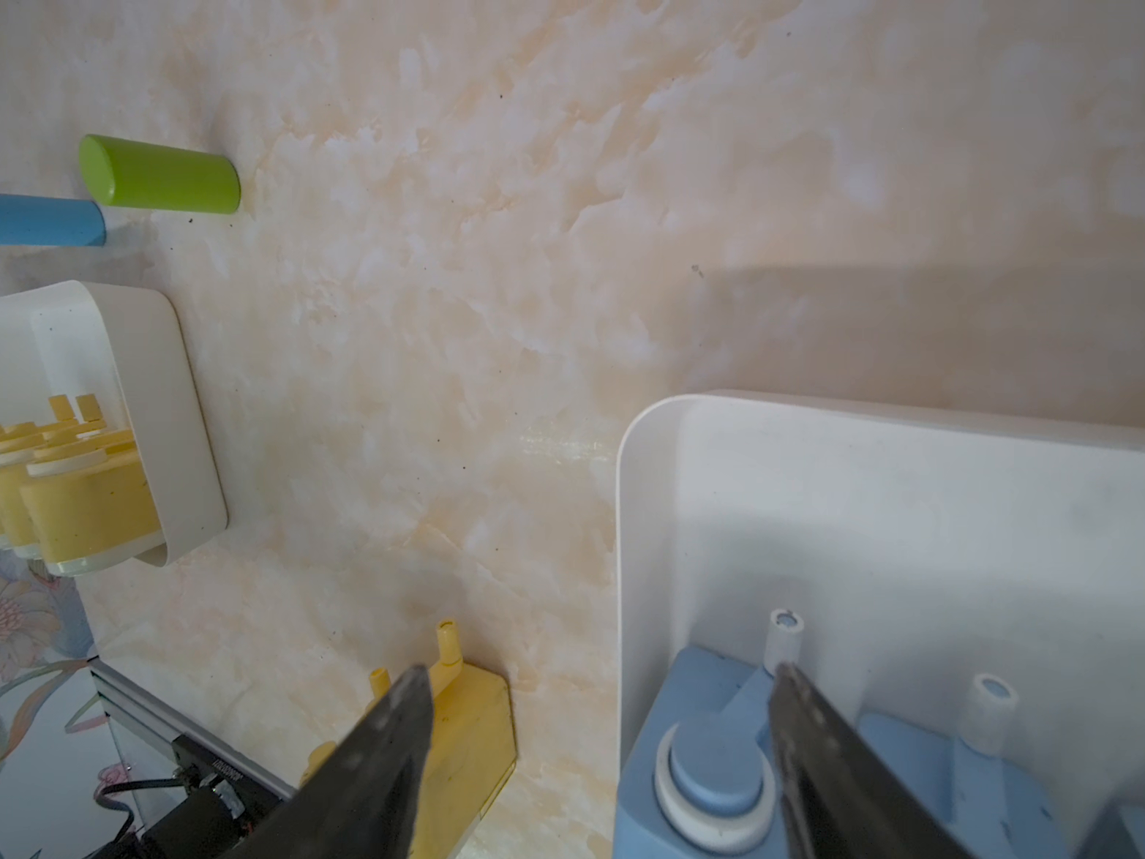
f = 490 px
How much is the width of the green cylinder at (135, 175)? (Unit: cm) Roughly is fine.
3 centimetres
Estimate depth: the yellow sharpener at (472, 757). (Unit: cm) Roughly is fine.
24 centimetres
